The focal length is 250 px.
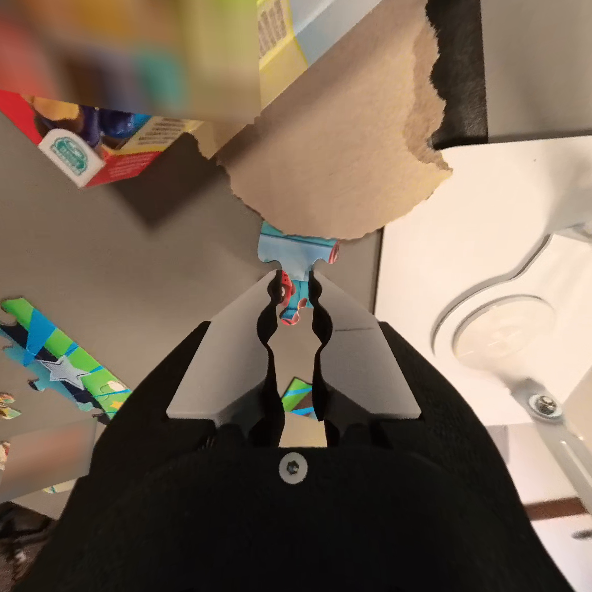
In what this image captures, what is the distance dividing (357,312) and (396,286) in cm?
6.7

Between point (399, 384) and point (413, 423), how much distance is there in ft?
0.037

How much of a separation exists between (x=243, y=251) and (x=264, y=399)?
9.6 cm

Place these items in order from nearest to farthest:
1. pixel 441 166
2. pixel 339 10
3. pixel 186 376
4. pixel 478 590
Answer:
pixel 478 590
pixel 186 376
pixel 339 10
pixel 441 166

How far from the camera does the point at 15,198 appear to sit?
0.433ft

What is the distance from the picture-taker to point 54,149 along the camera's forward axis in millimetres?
86

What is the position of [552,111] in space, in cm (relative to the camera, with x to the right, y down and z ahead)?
(11.5, -8.2, 11.1)

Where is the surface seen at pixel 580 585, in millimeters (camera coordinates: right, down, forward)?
(530, 538, 462)

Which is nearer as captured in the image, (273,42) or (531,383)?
(273,42)

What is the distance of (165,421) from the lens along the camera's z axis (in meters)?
0.063

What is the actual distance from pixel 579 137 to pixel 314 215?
0.124 m

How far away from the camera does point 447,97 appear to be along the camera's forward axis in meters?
0.109

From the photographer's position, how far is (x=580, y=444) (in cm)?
16.4

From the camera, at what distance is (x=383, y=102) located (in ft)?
0.353

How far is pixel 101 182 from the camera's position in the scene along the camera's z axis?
10.3 cm

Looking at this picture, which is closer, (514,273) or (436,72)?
(436,72)

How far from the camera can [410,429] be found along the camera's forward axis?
6.1cm
